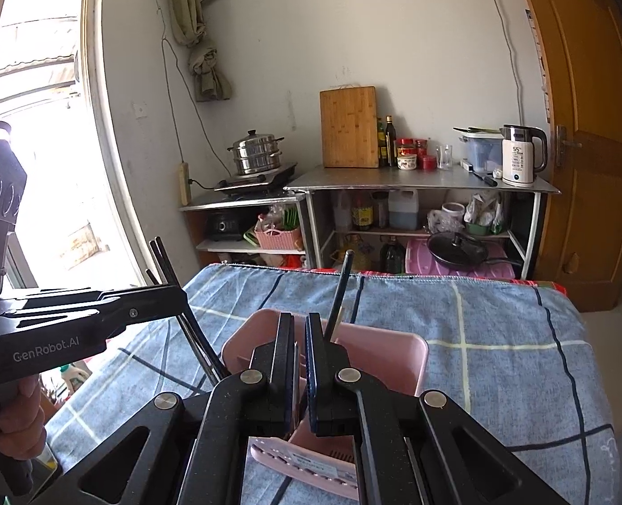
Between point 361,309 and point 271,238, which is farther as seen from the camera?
point 271,238

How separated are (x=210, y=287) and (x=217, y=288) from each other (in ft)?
0.064

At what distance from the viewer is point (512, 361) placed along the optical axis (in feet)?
0.882

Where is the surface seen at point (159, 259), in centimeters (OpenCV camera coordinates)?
(-10.4, 0.5, 16.9)

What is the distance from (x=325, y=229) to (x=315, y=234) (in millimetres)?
157

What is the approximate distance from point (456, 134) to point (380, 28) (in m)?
0.698

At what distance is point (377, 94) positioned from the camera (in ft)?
4.130

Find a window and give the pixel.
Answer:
[44,132]

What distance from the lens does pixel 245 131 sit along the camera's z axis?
1.582 m

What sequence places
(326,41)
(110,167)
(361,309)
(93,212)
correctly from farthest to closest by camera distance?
(93,212) → (326,41) → (110,167) → (361,309)

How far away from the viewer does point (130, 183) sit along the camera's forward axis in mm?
1091

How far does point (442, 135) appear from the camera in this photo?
1235 mm

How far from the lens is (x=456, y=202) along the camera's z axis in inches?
53.44

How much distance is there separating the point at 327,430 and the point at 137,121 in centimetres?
149.0

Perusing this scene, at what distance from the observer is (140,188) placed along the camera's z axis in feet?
3.763

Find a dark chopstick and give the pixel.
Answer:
[339, 297]

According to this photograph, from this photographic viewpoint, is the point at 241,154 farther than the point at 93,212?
No

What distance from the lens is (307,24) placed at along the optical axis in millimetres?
1157

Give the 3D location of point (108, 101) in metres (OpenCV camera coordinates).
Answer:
(-0.940, -0.719, 0.881)
